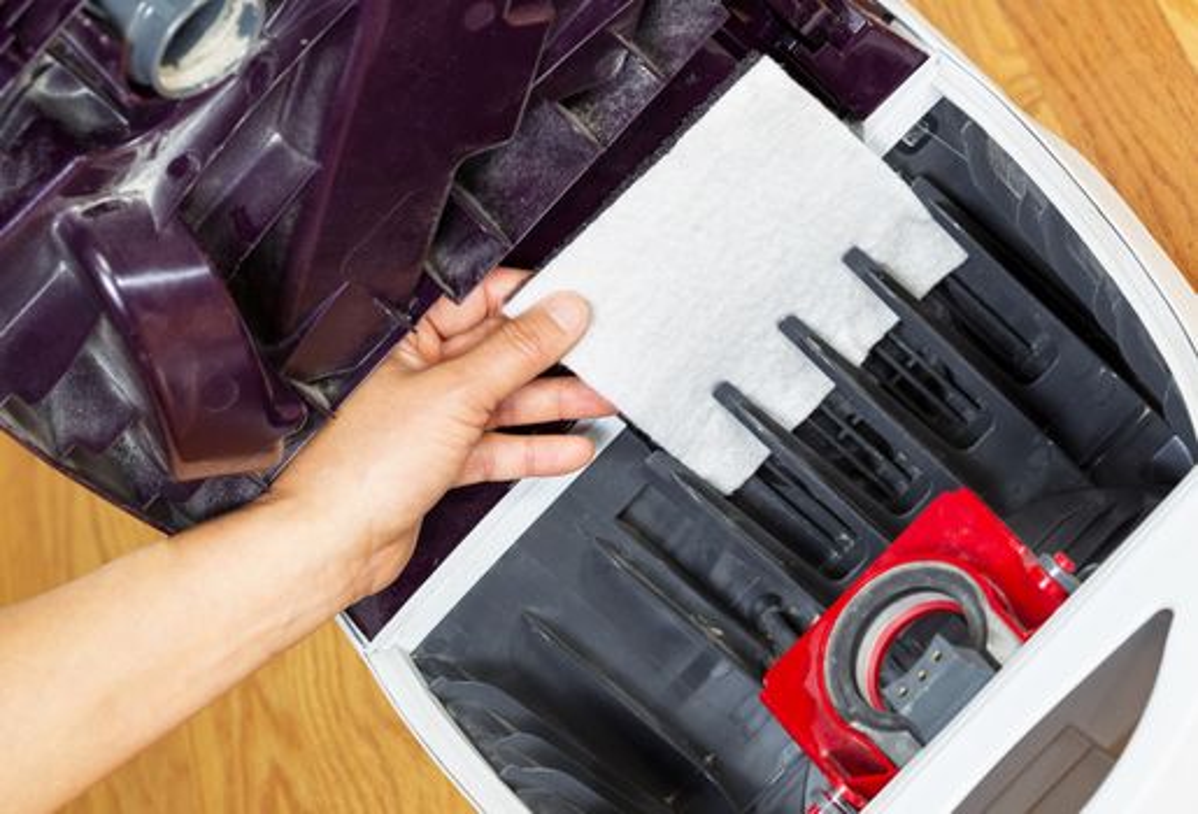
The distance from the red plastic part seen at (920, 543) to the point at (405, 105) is 0.236m.
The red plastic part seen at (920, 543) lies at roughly 0.876m from the camera.
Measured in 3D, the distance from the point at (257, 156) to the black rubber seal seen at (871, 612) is 0.263m.
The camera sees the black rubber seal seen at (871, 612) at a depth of 0.875m.
